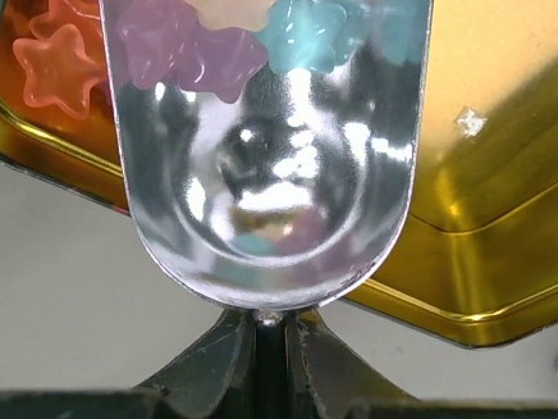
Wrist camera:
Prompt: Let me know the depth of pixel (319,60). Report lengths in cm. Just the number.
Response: 10.6

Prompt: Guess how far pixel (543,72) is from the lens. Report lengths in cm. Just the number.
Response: 22.0

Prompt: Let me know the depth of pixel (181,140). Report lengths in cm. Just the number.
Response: 10.9

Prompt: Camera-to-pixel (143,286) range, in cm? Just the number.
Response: 22.2

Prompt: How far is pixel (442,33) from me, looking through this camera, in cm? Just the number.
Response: 19.7

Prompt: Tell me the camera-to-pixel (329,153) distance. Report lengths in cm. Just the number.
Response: 11.0

